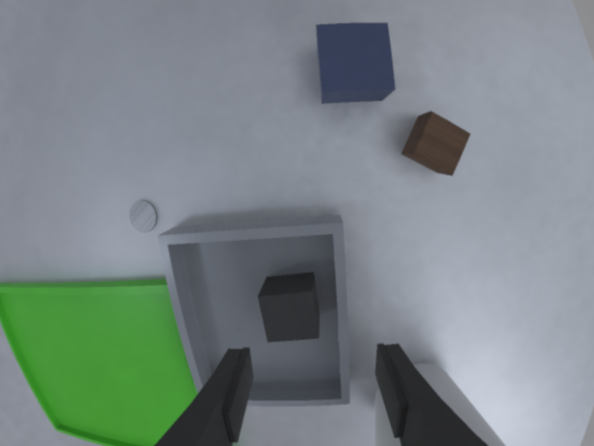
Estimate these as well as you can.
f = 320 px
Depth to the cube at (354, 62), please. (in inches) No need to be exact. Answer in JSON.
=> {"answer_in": 5}
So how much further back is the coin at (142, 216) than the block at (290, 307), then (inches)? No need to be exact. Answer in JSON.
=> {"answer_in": 1}
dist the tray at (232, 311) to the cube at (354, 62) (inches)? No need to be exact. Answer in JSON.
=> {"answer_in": 6}
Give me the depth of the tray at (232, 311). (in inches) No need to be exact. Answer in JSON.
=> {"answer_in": 8}
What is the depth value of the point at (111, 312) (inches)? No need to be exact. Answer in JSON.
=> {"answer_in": 8}
